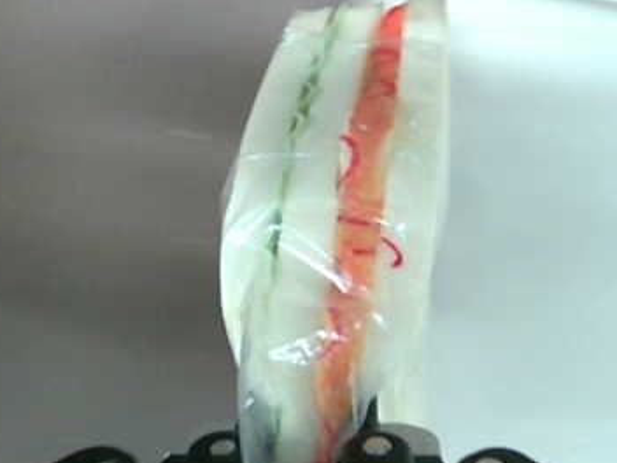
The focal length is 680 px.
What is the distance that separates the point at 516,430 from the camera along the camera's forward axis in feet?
1.025

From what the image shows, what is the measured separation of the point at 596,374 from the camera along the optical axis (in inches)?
11.78

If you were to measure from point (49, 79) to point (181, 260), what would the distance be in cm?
8.9

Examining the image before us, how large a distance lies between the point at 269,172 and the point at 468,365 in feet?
0.600

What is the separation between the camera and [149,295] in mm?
303

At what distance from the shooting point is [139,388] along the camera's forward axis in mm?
321

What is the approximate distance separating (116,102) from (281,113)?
0.128 metres

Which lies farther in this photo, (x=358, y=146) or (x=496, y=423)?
(x=496, y=423)

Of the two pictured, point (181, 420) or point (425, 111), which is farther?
point (181, 420)

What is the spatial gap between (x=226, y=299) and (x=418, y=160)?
0.170ft

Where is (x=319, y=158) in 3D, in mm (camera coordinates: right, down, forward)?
(3, -17, 153)

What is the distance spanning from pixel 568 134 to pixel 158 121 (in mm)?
164

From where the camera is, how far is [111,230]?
0.963 feet

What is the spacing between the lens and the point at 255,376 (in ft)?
0.434

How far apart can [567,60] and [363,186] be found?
0.147 m

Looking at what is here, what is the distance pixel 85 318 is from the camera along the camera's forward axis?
0.309 metres

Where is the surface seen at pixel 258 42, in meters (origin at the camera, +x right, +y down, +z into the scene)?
(-0.019, -0.073, 0.260)

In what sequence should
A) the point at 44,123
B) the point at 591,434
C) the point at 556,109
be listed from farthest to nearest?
1. the point at 591,434
2. the point at 44,123
3. the point at 556,109

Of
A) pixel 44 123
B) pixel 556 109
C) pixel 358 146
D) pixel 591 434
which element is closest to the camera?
pixel 358 146

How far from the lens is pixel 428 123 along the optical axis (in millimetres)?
159

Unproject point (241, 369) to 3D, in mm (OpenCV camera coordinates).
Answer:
(-13, 26, 136)

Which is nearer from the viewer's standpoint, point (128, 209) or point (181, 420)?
point (128, 209)

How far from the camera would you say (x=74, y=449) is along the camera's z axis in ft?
1.100
